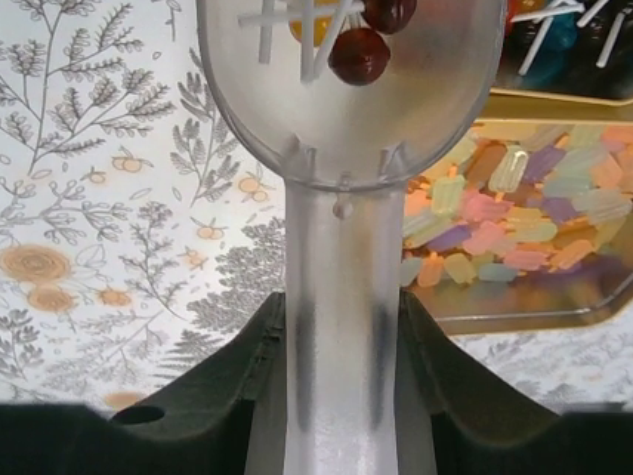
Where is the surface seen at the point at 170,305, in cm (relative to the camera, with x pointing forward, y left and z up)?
(40.5, 9.9, -4.6)

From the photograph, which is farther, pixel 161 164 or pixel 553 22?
pixel 161 164

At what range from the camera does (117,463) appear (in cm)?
4.3

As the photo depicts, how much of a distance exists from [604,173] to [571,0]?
128mm

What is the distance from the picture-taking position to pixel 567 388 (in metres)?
0.639

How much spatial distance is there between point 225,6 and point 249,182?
0.704ft

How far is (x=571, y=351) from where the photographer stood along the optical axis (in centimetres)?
55.4

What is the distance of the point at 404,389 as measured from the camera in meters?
0.097

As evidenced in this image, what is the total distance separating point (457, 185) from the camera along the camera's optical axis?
307 millimetres

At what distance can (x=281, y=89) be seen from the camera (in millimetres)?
102

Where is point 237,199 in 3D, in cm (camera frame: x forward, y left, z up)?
(32.3, 4.3, 2.1)

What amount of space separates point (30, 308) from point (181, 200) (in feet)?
0.490

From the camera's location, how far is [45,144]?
277mm

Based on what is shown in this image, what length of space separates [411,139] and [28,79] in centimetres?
20.4

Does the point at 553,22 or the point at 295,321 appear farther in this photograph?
the point at 553,22

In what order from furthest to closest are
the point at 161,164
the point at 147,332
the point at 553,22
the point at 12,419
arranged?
the point at 147,332 > the point at 161,164 > the point at 553,22 > the point at 12,419

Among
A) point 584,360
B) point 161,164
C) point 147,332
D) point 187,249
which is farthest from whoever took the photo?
point 584,360

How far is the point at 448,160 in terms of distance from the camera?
292mm

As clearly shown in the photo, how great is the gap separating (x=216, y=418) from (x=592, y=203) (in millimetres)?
322

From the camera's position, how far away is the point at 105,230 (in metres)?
0.333

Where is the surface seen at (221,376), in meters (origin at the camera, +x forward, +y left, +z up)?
(0.088, 0.014, -0.021)

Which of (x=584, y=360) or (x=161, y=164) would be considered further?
(x=584, y=360)

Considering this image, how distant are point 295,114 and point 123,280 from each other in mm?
300
